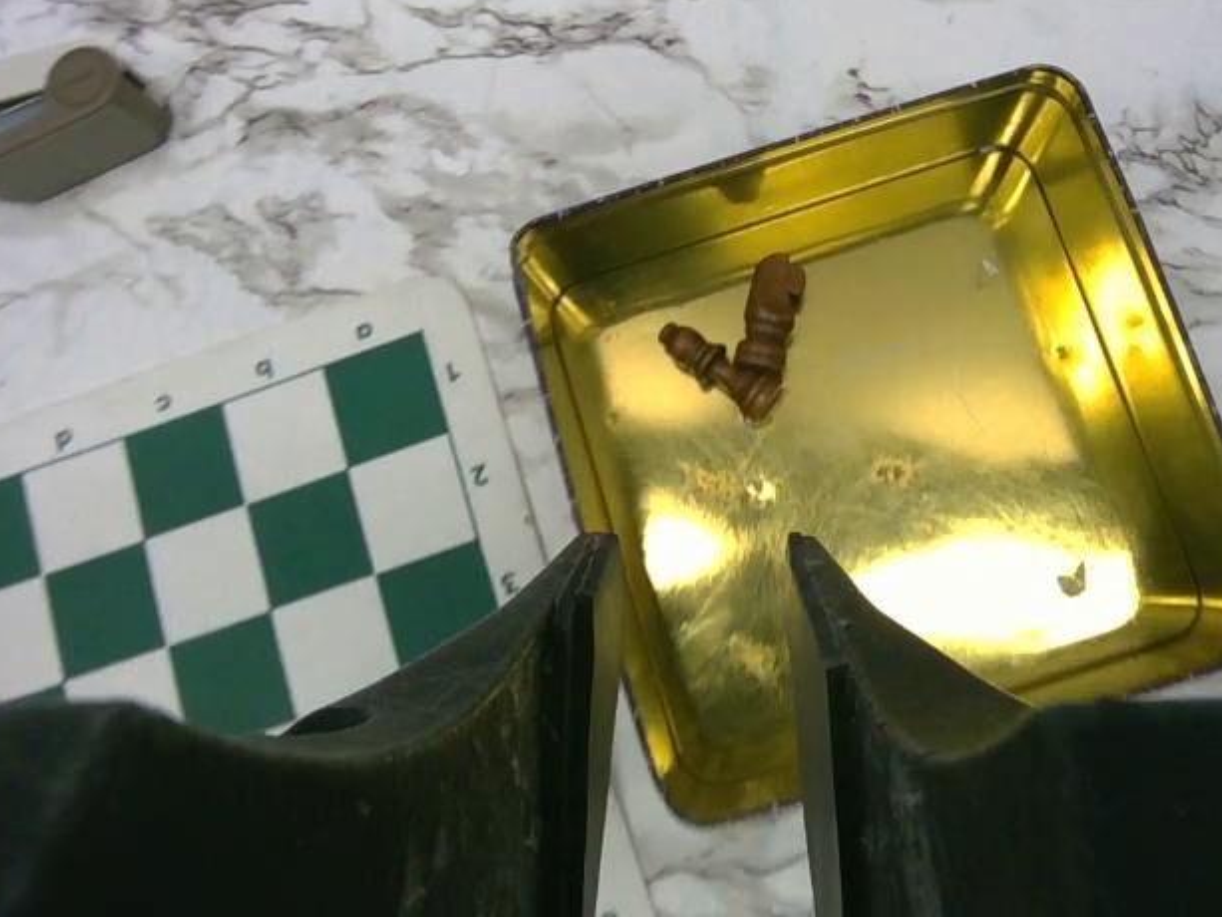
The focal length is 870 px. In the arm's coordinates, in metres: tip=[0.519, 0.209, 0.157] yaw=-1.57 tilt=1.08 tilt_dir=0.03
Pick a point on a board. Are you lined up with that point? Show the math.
Board: at (202, 547)
Spot straight below the gripper: (741, 586)
Error right in the image: about -0.182 m
Error up in the image: about 0.014 m
Image right, in the arm's axes = (cos(yaw), sin(yaw)) = (cos(-1.57), sin(-1.57)) = (0.001, -1.000)
Image up, in the arm's axes = (-sin(yaw), cos(yaw)) = (1.000, 0.001)
Move = error right * image right + error up * image up = -0.182 * (0.001, -1.000) + 0.014 * (1.000, 0.001) = (0.014, 0.182) m
New position = tip + move = (0.519, 0.209) + (0.014, 0.182) = (0.533, 0.391) m
Length of the move = sqrt(0.014^2 + 0.182^2) = 0.183 m
Lined up (within 0.02 m)? 0.183 >= 0.02, so no
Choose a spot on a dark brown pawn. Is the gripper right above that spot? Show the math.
Dark brown pawn: at (778, 280)
Spot straight below the gripper: (741, 586)
Error right in the image: about 0.013 m
Error up in the image: about 0.096 m
Image right, in the arm's axes = (cos(yaw), sin(yaw)) = (cos(-1.57), sin(-1.57)) = (0.001, -1.000)
Image up, in the arm's axes = (-sin(yaw), cos(yaw)) = (1.000, 0.001)
Move = error right * image right + error up * image up = 0.013 * (0.001, -1.000) + 0.096 * (1.000, 0.001) = (0.096, -0.013) m
New position = tip + move = (0.519, 0.209) + (0.096, -0.013) = (0.615, 0.196) m
Length of the move = sqrt(0.096^2 + (-0.013)^2) = 0.097 m
Lined up (within 0.02 m)? 0.097 >= 0.02, so no
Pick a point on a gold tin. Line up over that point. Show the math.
Gold tin: at (989, 447)
Spot straight below the gripper: (741, 586)
Error right in the image: about 0.080 m
Error up in the image: about 0.043 m
Image right, in the arm's axes = (cos(yaw), sin(yaw)) = (cos(-1.57), sin(-1.57)) = (0.001, -1.000)
Image up, in the arm's axes = (-sin(yaw), cos(yaw)) = (1.000, 0.001)
Move = error right * image right + error up * image up = 0.080 * (0.001, -1.000) + 0.043 * (1.000, 0.001) = (0.043, -0.080) m
New position = tip + move = (0.519, 0.209) + (0.043, -0.080) = (0.562, 0.129) m
Length of the move = sqrt(0.043^2 + (-0.080)^2) = 0.091 m
Lined up already (within 0.02 m)? 0.091 >= 0.02, so no
